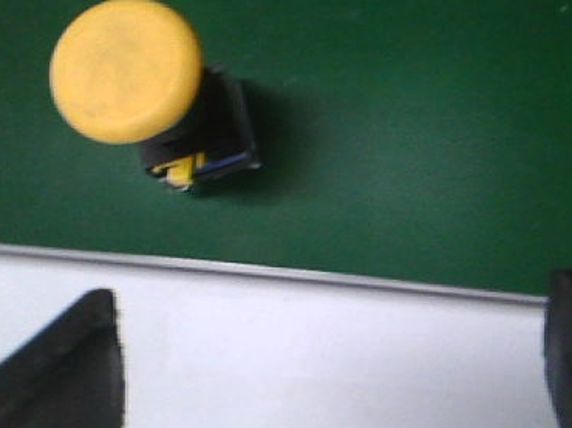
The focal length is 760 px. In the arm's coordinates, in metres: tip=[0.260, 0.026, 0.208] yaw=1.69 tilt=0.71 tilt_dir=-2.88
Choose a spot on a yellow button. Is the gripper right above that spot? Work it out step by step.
Yellow button: pixel (125, 67)
Where the gripper would land: (404, 378)
Gap right in the picture ~ -0.056 m
Gap up in the picture ~ 0.067 m
Picture right, in the arm's axes = (cos(yaw), sin(yaw)) = (cos(1.69), sin(1.69)) = (-0.119, 0.993)
Picture up, in the arm's axes = (-sin(yaw), cos(yaw)) = (-0.993, -0.119)
Move = gap right * picture right + gap up * picture up = -0.056 * (-0.119, 0.993) + 0.067 * (-0.993, -0.119) = (-0.060, -0.064) m
Target = tip + move = (0.260, 0.026) + (-0.060, -0.064) = (0.200, -0.038) m
Length of the move = sqrt((-0.060)**2 + (-0.064)**2) = 0.088 m
Lined up (within 0.02 m)? 0.088 >= 0.02, so no
